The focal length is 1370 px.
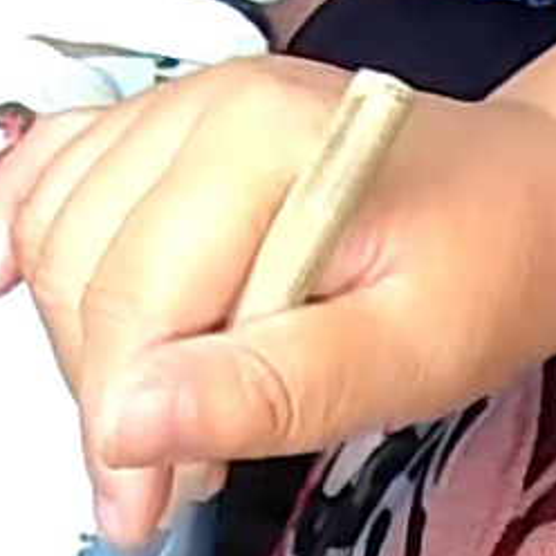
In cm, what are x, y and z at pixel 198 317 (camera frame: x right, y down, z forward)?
(-1.3, 0.7, 22.7)

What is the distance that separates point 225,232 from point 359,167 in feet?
0.083

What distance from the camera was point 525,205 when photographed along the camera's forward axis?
253 millimetres

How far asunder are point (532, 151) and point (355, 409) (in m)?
0.068

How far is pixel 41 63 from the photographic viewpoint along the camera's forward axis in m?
0.533

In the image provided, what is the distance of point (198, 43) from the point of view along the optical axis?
540mm

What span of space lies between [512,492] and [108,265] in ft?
0.434

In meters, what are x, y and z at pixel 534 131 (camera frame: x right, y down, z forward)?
(0.050, -0.028, 0.266)

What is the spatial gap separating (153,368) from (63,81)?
1.101 feet

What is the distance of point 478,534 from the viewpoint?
0.319 metres

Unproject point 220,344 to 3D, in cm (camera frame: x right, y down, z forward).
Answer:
(-0.9, 1.1, 21.8)

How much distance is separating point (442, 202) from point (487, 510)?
0.108m

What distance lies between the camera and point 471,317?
240 mm

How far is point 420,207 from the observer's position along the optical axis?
0.238 metres

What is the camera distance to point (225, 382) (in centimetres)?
21.5

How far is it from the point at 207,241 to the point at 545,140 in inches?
3.08

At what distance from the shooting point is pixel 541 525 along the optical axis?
30.4 cm

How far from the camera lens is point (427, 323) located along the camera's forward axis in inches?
9.25
